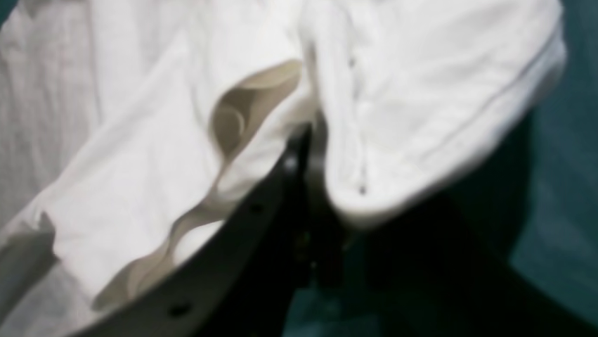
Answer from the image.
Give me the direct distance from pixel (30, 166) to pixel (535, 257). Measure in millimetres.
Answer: 372 mm
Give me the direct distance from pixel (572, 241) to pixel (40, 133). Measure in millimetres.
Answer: 370 mm
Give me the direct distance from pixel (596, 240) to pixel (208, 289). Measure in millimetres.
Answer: 109 mm
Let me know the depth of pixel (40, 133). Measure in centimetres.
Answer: 33.5 cm
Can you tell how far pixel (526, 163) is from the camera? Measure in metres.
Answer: 0.116 m
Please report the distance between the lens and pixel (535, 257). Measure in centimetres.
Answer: 11.1 cm
